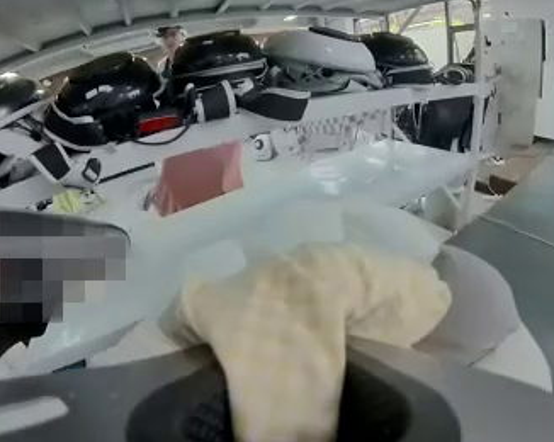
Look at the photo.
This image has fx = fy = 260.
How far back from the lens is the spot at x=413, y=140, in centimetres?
161.3

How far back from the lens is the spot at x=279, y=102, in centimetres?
48.5

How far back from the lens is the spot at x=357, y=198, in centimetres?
90.6

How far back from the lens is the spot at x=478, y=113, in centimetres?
92.6

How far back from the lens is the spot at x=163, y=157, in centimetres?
48.5

